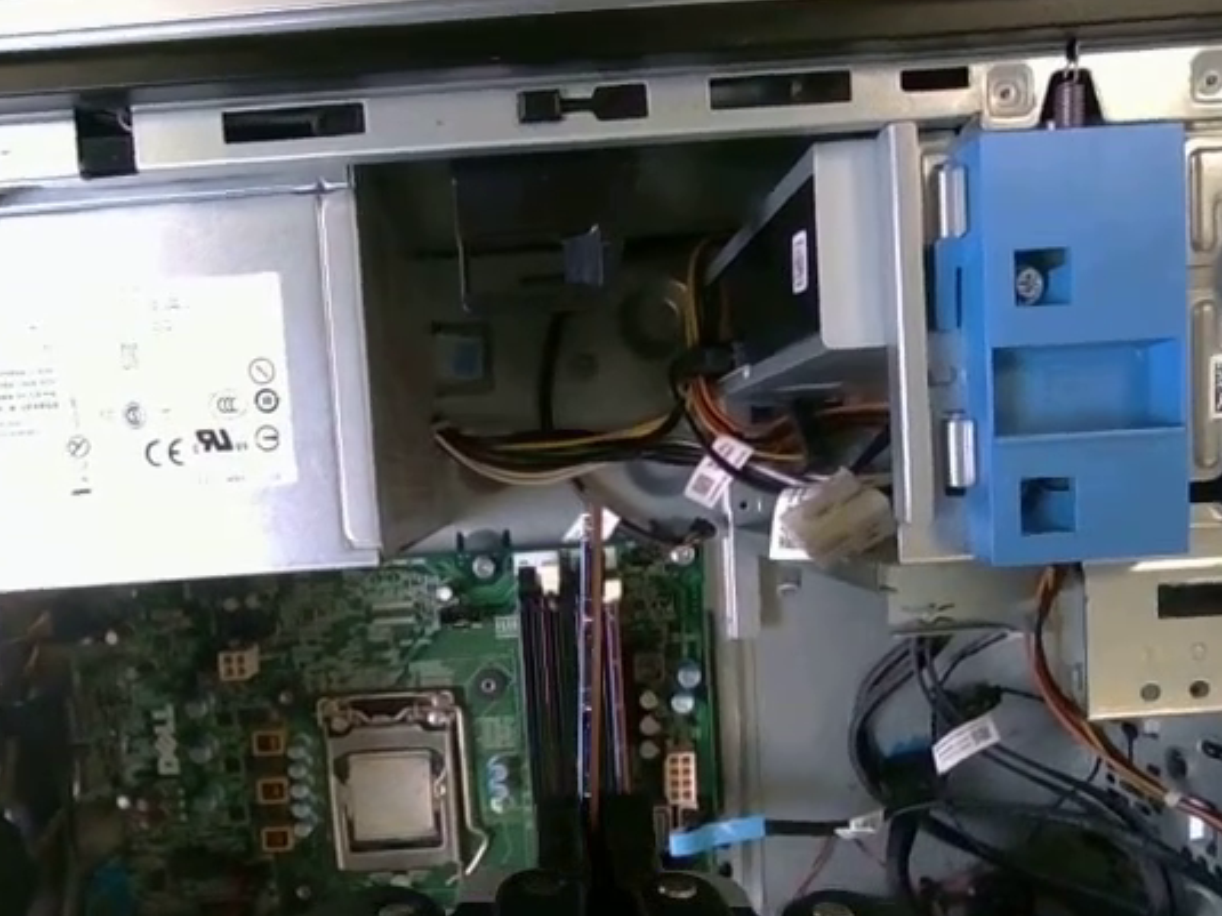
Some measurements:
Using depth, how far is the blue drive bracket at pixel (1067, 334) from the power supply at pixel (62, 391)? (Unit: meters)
Just about 0.198 m.

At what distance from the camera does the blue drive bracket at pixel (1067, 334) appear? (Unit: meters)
Its depth is about 0.169 m.

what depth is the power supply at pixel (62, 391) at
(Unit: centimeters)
Close to 18.3 cm.

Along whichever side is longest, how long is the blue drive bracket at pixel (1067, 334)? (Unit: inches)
Around 3.2 in, longest side.

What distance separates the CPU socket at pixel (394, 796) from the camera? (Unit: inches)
It's roughly 13.0 in from the lens.

